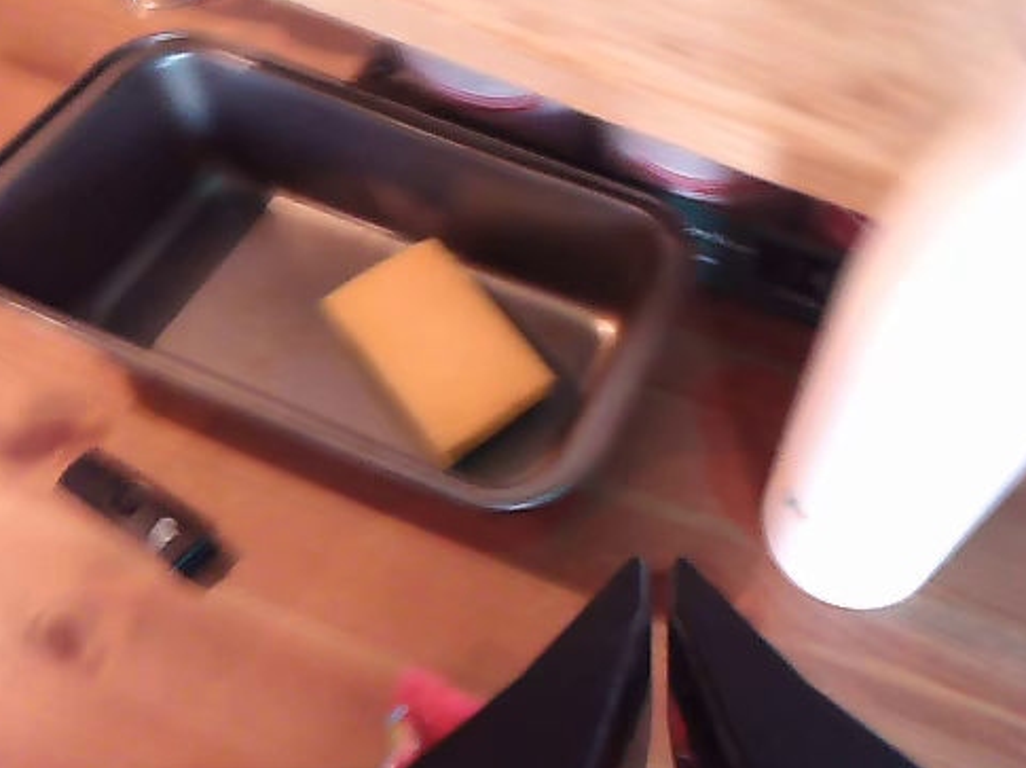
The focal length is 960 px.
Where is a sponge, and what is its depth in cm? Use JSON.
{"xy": [424, 324], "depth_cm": 40.6}
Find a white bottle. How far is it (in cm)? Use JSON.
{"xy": [982, 314], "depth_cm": 22.7}
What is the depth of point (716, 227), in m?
0.420
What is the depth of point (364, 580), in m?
0.371
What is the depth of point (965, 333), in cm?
23.3
